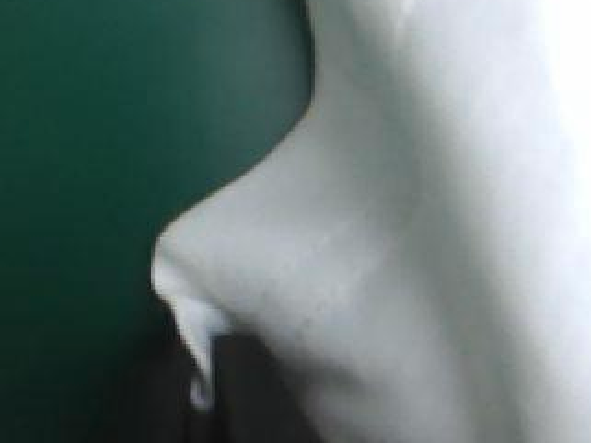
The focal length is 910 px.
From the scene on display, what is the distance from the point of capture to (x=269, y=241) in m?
0.11

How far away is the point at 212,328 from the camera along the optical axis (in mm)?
116

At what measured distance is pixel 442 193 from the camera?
11.0cm

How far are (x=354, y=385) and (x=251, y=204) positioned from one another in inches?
1.05

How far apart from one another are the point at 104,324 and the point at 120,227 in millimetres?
13

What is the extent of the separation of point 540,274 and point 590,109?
0.02 m

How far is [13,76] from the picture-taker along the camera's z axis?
0.342ft

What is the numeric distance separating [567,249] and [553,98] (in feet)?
0.06

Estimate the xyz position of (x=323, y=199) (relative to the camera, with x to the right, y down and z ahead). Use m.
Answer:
(0.003, -0.003, 0.114)

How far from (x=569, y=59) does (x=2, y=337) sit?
3.00 inches

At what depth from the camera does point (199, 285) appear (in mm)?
114

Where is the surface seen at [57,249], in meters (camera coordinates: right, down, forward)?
(-0.029, 0.004, 0.111)

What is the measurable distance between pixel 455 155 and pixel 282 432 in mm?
38

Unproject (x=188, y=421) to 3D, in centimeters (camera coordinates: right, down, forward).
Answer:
(-1.2, 2.2, 10.2)

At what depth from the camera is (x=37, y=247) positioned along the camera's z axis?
111 millimetres

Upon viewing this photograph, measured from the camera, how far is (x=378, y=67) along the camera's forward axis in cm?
10.7

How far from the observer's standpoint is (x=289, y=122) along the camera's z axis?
0.11 meters

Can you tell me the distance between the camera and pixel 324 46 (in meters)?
0.11
